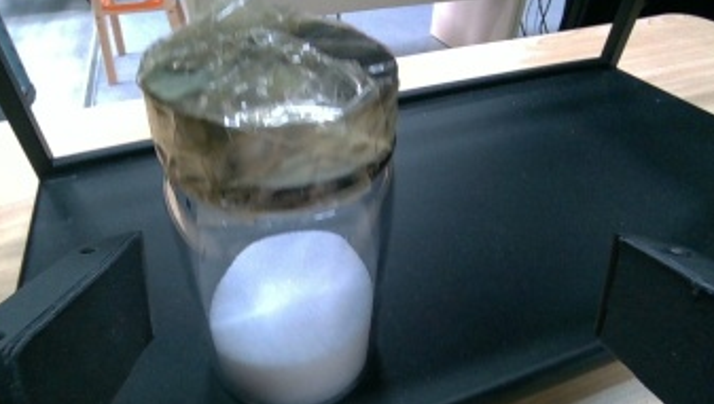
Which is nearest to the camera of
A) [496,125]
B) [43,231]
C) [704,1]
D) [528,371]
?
[528,371]

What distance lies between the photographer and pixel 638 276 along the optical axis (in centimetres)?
8.6

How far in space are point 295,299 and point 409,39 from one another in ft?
7.666

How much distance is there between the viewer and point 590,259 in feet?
0.659

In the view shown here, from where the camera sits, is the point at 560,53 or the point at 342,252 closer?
the point at 342,252

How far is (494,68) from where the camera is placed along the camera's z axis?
38.5cm

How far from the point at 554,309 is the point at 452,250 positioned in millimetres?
46

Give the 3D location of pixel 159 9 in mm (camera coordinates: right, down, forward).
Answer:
(-752, -734, 1727)

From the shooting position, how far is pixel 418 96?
0.302 meters

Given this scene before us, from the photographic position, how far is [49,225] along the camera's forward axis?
0.678 ft

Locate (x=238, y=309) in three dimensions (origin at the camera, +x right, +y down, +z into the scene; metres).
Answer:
(-0.031, 0.028, 0.116)

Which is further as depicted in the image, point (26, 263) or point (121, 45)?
point (121, 45)

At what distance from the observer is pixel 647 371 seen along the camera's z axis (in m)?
0.084

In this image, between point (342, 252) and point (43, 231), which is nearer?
point (342, 252)

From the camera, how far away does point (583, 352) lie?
16.0 cm

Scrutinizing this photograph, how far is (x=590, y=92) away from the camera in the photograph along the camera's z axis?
0.320 meters

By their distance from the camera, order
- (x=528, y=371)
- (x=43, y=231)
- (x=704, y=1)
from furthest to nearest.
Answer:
(x=704, y=1) > (x=43, y=231) > (x=528, y=371)

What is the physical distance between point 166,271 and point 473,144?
17.7 centimetres

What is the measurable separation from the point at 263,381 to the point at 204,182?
74 mm

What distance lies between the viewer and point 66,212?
0.701ft

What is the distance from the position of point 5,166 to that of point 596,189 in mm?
334

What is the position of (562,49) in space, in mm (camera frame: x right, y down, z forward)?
(180, -134, 419)
